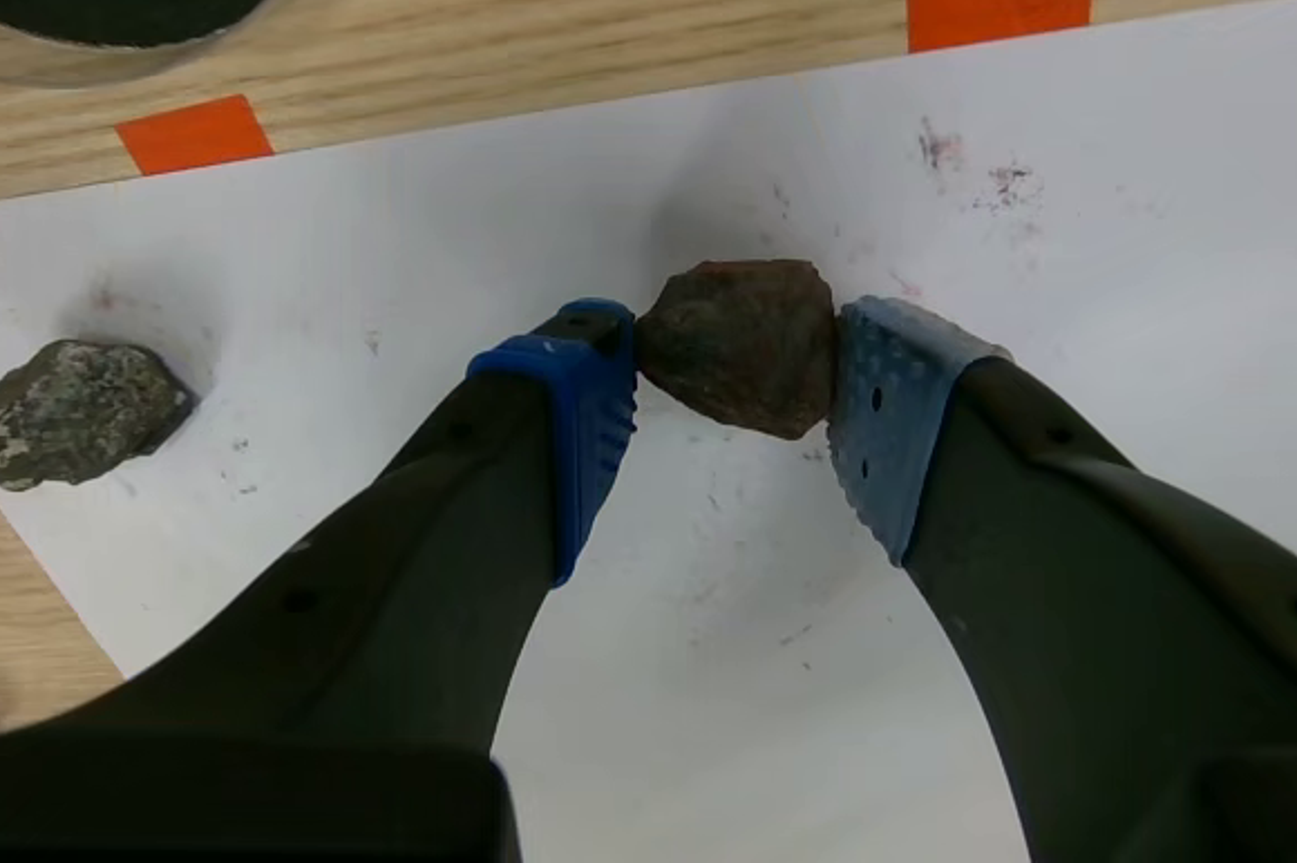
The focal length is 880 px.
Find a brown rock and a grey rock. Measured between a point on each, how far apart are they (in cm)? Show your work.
Brown rock: at (743, 327), depth ≈ 12.7 cm
Grey rock: at (68, 412), depth ≈ 12.1 cm
Difference in the image plane ≈ 9.5 cm
Depth difference = 12.7 − 12.1 = 0.6 cm
Straight-line distance = √(difference in the image plane² + depth difference²) = √(9.5² + 0.6²) = 9.5 cm
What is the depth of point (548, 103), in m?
0.109
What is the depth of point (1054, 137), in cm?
10.5
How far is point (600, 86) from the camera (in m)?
0.107
